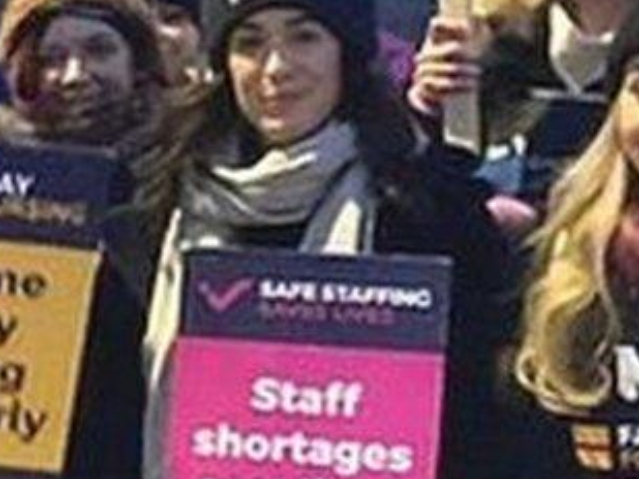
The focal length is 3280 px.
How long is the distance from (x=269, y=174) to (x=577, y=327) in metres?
0.64

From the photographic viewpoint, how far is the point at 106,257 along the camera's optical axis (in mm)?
4976

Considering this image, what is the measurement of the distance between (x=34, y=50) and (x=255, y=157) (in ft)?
2.55

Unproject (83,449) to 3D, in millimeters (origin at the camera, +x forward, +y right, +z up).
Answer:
(4986, -355, -317)

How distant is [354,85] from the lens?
4.92 m

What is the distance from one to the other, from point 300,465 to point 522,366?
359mm

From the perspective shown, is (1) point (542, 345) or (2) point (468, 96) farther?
(2) point (468, 96)

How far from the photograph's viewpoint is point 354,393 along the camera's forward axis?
456 centimetres

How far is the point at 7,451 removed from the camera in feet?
15.5

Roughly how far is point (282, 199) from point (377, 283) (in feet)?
1.07

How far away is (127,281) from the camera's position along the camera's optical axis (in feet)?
16.4

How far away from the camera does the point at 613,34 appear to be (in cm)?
520

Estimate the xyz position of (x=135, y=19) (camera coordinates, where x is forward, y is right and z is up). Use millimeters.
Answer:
(5556, -308, 370)

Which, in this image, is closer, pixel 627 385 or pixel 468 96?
pixel 627 385

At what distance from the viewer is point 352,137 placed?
15.9 feet

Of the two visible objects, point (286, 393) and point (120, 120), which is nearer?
point (286, 393)

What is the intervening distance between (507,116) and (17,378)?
112 cm

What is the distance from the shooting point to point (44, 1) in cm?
555

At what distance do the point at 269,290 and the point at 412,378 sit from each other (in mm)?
242

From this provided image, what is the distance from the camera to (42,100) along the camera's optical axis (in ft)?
18.2

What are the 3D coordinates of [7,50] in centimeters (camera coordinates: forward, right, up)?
(560, -53, 32)
